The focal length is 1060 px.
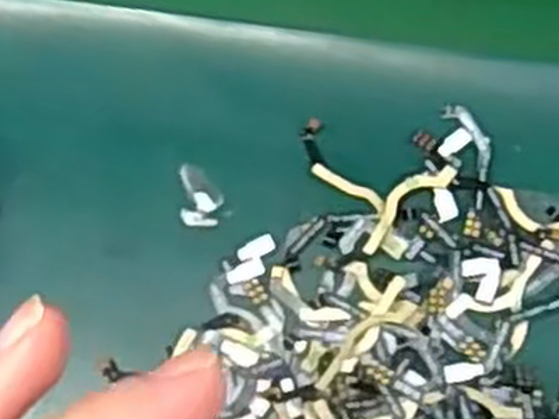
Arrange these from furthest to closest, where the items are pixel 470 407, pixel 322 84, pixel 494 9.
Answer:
pixel 494 9 → pixel 322 84 → pixel 470 407

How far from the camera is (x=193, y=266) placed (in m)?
0.32

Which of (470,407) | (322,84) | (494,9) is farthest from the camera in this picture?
(494,9)

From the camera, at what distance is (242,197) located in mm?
327

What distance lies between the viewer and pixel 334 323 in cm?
31.1

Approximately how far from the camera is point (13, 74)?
0.34 m

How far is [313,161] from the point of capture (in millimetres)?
326

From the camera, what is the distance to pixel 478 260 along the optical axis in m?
0.31

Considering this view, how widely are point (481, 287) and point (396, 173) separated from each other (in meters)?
0.04

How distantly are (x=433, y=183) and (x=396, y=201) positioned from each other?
1.3 centimetres

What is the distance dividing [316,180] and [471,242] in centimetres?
5.0

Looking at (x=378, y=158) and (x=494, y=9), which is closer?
(x=378, y=158)

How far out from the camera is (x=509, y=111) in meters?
0.33

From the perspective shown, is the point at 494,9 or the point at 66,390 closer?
the point at 66,390

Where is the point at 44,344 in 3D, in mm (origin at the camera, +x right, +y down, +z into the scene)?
(-39, 22, 178)

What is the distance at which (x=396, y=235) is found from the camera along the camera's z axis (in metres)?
0.32

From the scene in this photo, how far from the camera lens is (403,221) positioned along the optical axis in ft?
1.04

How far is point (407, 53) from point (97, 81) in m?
0.10

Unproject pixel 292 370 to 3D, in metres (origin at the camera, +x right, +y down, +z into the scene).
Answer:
(0.004, 0.046, 0.307)

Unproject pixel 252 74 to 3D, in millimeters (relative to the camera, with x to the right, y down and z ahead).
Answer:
(-9, -43, 334)

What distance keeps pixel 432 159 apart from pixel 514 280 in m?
0.04

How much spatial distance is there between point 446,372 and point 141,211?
104 mm
